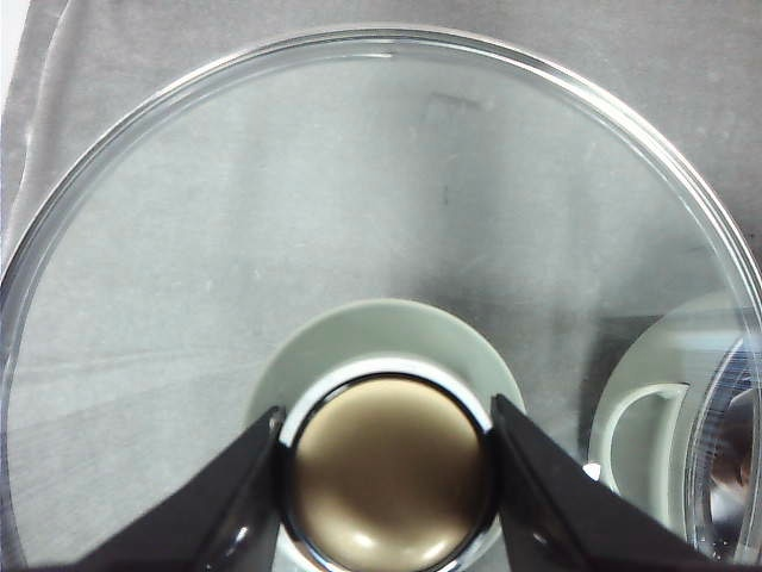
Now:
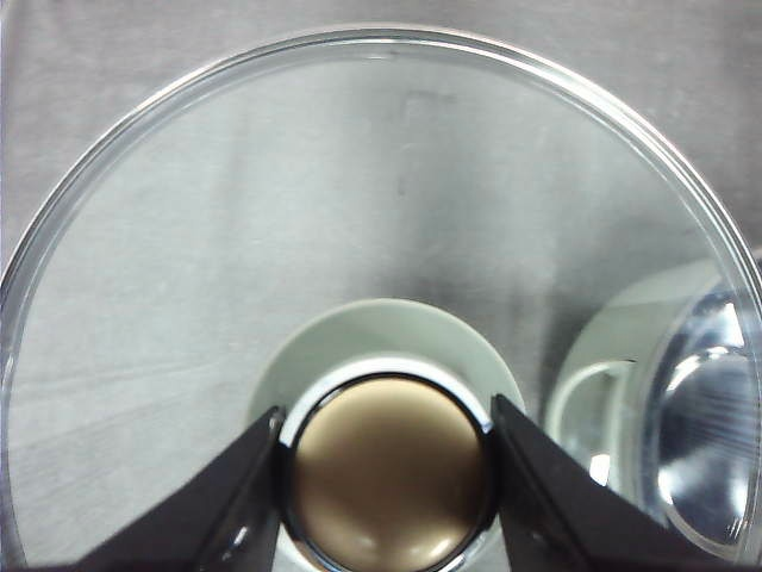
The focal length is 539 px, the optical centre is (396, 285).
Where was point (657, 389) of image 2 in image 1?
[712, 413]
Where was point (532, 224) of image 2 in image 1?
[577, 240]
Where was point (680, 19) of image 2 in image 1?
[732, 40]
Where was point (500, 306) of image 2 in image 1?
[542, 321]
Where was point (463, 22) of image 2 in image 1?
[514, 35]
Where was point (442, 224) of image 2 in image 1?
[485, 236]
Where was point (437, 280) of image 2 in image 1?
[479, 292]
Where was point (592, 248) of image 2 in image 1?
[637, 266]
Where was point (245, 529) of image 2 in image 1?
on the gripper
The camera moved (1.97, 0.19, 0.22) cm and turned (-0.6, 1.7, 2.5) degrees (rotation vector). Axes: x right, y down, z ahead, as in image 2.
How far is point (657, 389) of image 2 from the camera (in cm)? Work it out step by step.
In image 1: (712, 413)
Lens distortion: small
Corrected for the turn = (712, 413) rotated by (0.6, -1.7, -2.5) degrees = (695, 392)
Shift in x = 695 - 657 = 38 px
Pixels from centre = 695 - 396 = 299 px
Depth = (focal length × move right - pixels from centre × move ahead) / shift = (539 × 1.97 - 299 × 0.22) / 38 = (1061.83 - 65.78) / 38 = 996.05 / 38 = 26.2 cm
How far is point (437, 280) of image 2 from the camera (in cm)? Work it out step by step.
In image 1: (479, 292)
Lens distortion: small
Corrected for the turn = (479, 292) rotated by (0.6, -1.7, -2.5) degrees = (463, 283)
Shift in x = 463 - 437 = 26 px
Pixels from centre = 463 - 396 = 67 px
Depth = (focal length × move right - pixels from centre × move ahead) / shift = (539 × 1.97 - 67 × 0.22) / 26 = (1061.83 - 14.74) / 26 = 1047.09 / 26 = 40.3 cm
